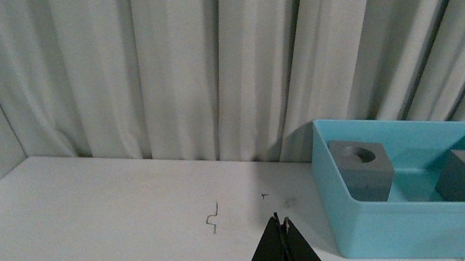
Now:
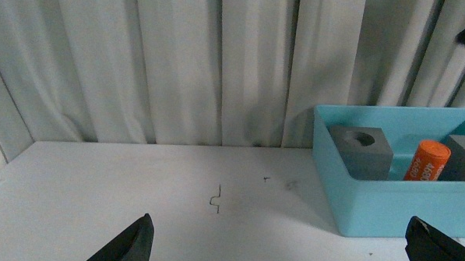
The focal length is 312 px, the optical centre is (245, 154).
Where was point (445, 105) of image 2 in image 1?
[446, 119]
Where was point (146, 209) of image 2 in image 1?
[140, 229]
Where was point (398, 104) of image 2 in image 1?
[398, 117]
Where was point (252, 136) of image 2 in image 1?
[250, 151]
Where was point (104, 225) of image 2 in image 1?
[97, 246]
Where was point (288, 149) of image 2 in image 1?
[287, 164]
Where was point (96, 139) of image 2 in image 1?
[91, 154]
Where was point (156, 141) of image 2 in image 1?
[152, 156]
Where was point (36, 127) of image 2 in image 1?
[28, 141]
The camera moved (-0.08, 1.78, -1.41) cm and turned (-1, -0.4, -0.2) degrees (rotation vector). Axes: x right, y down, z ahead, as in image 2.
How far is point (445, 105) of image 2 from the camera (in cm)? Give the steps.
Same point in image 1: (446, 119)
Lens distortion: small
With the camera's turn undone = (446, 119) rotated by (1, 0.4, 0.2) degrees = (450, 114)
Disparity in y = 114 - 105 = 9 px, too small to triangulate
Estimated depth: about 58.9 cm
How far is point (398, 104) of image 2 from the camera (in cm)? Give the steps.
Same point in image 1: (398, 117)
Lens distortion: small
With the camera's turn undone = (398, 117) rotated by (1, 0.4, 0.2) degrees = (401, 112)
Disparity in y = 112 - 104 = 8 px, too small to triangulate
Estimated depth: about 58.6 cm
